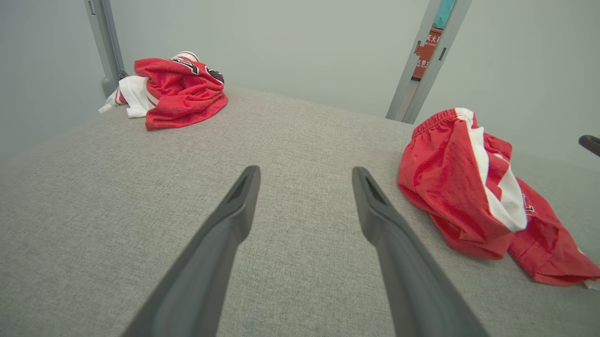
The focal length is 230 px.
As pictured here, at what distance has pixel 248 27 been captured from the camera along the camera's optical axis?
672 mm

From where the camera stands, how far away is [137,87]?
0.37 meters

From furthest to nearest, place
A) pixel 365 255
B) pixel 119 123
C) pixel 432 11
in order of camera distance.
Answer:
pixel 432 11
pixel 119 123
pixel 365 255

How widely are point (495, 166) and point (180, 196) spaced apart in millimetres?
303

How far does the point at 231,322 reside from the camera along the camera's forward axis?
6.42 inches

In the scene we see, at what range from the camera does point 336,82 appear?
729mm

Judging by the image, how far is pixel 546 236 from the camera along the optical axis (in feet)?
0.70

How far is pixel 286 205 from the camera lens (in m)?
0.24

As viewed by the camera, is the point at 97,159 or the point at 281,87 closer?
the point at 97,159

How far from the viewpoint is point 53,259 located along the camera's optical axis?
0.17 metres

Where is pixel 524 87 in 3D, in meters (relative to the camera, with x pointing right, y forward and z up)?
(0.675, 0.647, 0.242)

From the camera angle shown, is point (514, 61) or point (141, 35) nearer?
point (514, 61)

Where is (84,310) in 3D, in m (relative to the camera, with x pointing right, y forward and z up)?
(-0.154, 0.156, -0.102)

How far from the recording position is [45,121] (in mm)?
555

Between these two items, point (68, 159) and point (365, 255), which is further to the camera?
point (68, 159)

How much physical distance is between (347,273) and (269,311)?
0.229 ft

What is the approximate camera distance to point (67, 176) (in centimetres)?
22.9

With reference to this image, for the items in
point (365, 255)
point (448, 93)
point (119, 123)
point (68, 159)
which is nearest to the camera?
point (365, 255)

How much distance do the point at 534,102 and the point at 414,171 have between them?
76.0 cm

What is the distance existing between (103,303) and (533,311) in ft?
1.14

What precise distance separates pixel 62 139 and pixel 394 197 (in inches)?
16.69

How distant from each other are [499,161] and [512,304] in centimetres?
12.7

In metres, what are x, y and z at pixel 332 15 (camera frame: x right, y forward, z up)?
(0.093, 0.624, 0.433)
